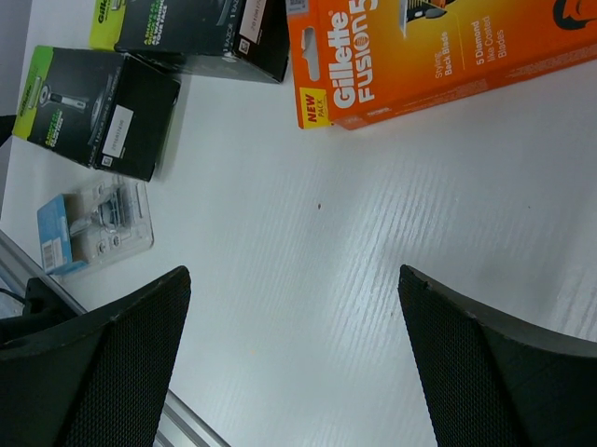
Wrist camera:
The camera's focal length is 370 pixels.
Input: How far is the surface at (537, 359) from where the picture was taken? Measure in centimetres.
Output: 6.3 centimetres
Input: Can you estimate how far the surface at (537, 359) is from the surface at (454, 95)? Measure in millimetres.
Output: 164 millimetres
